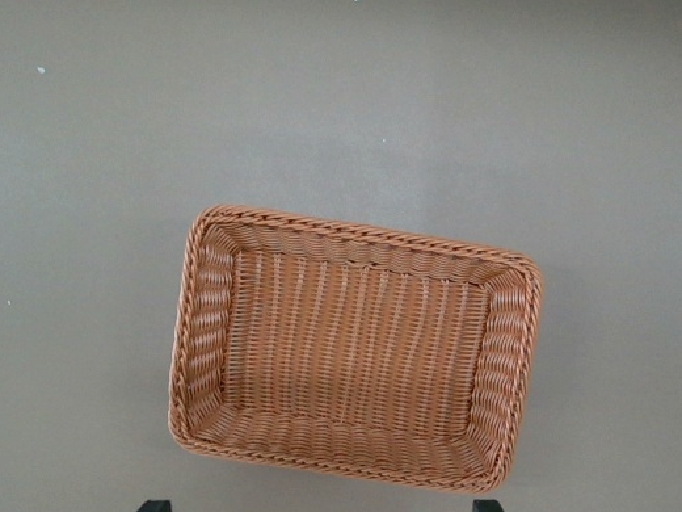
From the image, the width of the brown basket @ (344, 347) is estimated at 34.1 cm.
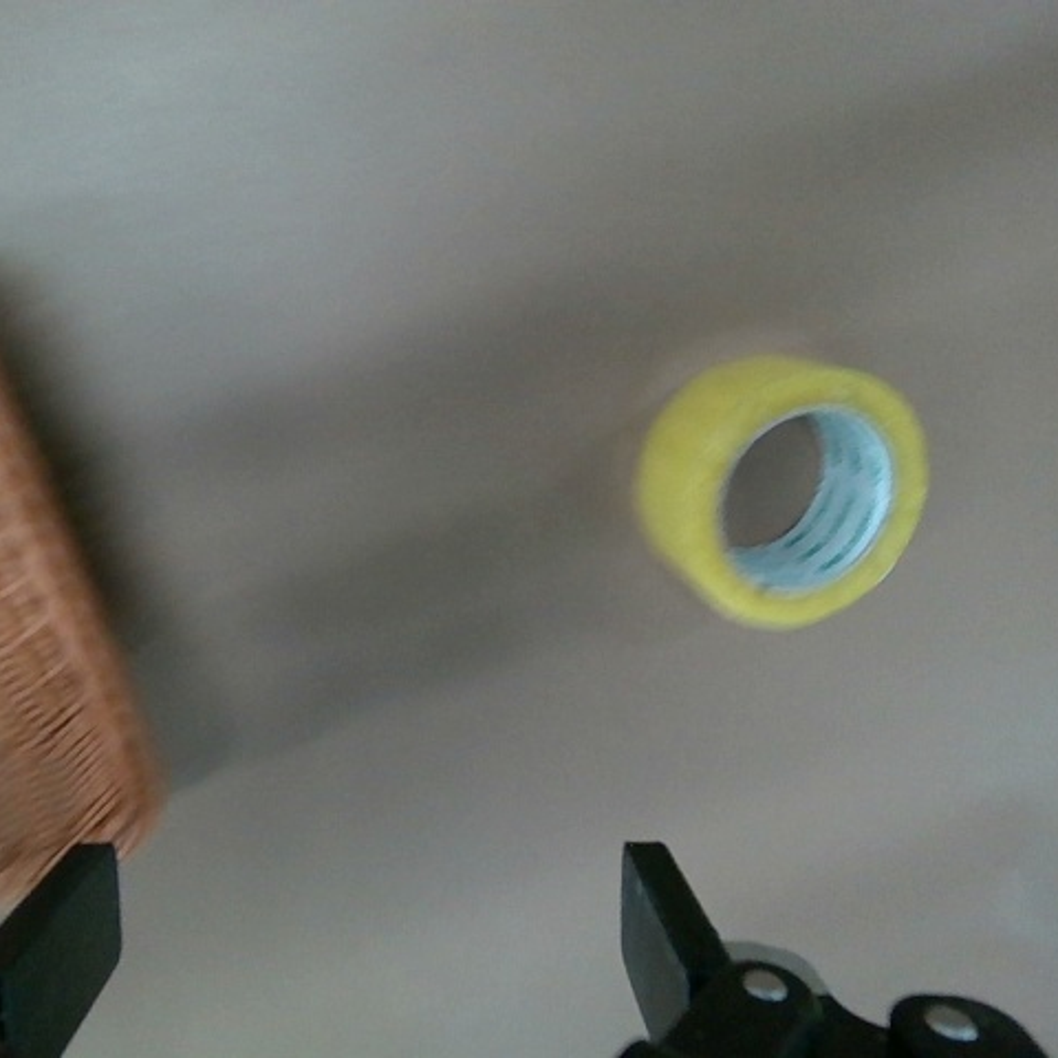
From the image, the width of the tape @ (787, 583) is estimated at 11.4 cm.
